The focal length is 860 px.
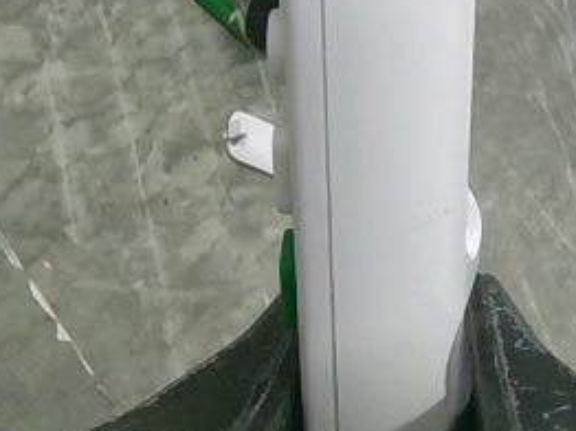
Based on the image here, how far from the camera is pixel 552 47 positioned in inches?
23.68

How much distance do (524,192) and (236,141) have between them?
19.4 centimetres

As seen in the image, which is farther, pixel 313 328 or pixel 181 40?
pixel 181 40

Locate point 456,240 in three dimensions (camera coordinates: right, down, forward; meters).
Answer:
(0.018, 0.003, 0.090)

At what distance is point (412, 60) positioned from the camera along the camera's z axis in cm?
8.1

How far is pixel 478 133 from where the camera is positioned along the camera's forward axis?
1.594 feet

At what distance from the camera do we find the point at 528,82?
55.3 cm

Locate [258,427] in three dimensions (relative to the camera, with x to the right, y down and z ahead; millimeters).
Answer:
(-2, 20, 83)

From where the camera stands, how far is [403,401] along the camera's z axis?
9.4cm

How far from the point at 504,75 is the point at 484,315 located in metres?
0.450

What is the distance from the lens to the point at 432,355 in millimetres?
93

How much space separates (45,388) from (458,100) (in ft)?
0.730

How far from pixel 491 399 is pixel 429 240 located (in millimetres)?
18

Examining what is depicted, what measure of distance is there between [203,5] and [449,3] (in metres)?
0.338

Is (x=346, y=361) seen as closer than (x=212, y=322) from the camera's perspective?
Yes

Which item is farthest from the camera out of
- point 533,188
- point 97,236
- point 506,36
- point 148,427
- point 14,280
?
point 506,36

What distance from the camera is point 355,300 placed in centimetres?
9.0

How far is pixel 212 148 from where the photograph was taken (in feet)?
1.198

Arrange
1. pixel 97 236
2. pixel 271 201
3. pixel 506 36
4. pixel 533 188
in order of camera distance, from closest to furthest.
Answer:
1. pixel 97 236
2. pixel 271 201
3. pixel 533 188
4. pixel 506 36

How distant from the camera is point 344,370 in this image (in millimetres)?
93

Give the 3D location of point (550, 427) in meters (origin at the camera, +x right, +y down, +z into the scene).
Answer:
(0.024, 0.020, 0.077)

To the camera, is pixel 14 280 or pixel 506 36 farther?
pixel 506 36
